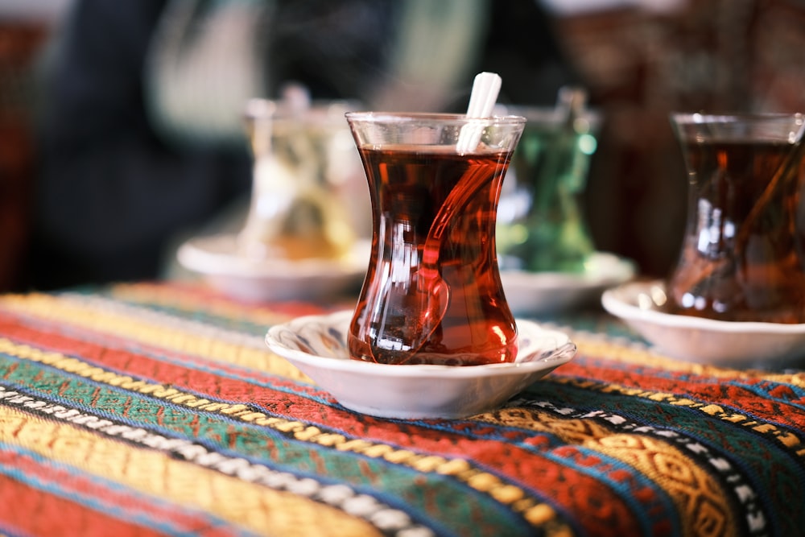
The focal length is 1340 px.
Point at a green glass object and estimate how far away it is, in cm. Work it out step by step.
Position in the image: (548, 188)
Edges: (534, 270), (564, 90)
Size in the image = √((564 − 534)² + (270 − 90)²) = 182 px
Real size ≈ 9.5 cm
Distance = focal length × real size / size in the image = 1340 × 9.5 / 182 = 69.9 cm
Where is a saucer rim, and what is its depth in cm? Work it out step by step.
Position in the image: (422, 370)
Edges: (270, 349), (569, 361)
Size in the image = √((569 − 270)² + (361 − 349)²) = 299 px
Real size ≈ 10.2 cm
Distance = focal length × real size / size in the image = 1340 × 10.2 / 299 = 45.7 cm
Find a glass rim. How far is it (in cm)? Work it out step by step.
Position in the image: (432, 117)
Edges: (344, 114), (526, 121)
Size in the image = √((526 − 344)² + (121 − 114)²) = 182 px
Real size ≈ 6.4 cm
Distance = focal length × real size / size in the image = 1340 × 6.4 / 182 = 47.1 cm
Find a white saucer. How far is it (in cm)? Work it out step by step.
Position in the image: (413, 381)
Edges: (266, 342), (570, 359)
Size in the image = √((570 − 266)² + (359 − 342)²) = 304 px
Real size ≈ 10.6 cm
Distance = focal length × real size / size in the image = 1340 × 10.6 / 304 = 46.7 cm
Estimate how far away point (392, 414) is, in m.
0.47
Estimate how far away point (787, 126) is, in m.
0.54
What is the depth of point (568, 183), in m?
0.71
